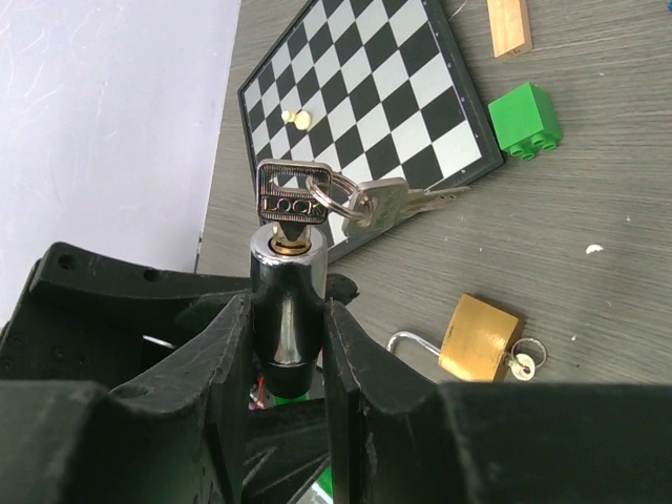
What's the distance from my viewpoint to the point at (355, 274) in centimeters? Roughly is fine.
48 centimetres
What's the camera depth reading for the point at (88, 70) in centimeters? Roughly is fine.
66 centimetres
What depth does the camera see the point at (103, 335) at in centimeters? Roughly is fine.
17 centimetres
Now find how far the point at (88, 70) is from the point at (355, 274). Give it in centimeters. Roughly is fine.
53 centimetres
